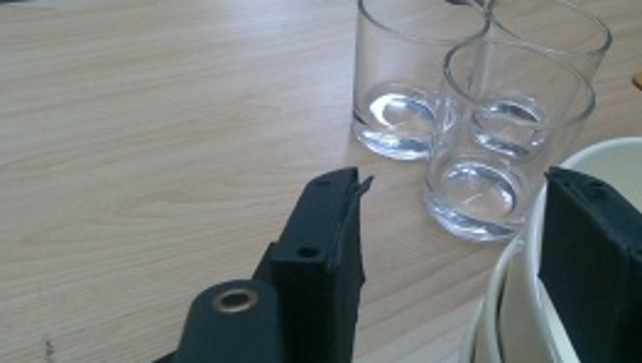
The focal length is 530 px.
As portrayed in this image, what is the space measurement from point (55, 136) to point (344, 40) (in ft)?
0.695

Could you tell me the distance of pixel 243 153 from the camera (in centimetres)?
31.8

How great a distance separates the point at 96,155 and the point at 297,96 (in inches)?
4.95

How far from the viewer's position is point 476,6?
295 mm

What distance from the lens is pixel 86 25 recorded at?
40.6cm

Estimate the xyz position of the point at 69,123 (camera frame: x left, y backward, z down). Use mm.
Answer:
(142, -327, -33)

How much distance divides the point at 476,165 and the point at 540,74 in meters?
0.070

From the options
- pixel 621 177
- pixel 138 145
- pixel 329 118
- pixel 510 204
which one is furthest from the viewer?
pixel 329 118

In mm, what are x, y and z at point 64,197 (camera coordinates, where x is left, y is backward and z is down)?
(126, -285, 8)

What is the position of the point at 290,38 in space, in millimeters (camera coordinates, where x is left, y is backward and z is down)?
(22, -417, -110)

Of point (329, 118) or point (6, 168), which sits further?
point (329, 118)

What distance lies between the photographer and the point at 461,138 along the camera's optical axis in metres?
0.238

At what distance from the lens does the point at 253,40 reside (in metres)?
0.409

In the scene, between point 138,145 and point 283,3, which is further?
point 283,3

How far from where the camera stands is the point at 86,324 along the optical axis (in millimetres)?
234

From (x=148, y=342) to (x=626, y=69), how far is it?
419 mm

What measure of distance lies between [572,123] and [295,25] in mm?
266

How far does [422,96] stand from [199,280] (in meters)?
0.146

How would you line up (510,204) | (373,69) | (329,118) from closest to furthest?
(510,204), (373,69), (329,118)

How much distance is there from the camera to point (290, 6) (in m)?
0.455

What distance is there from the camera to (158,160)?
1.013 feet

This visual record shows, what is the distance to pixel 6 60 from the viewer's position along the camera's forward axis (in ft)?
1.203
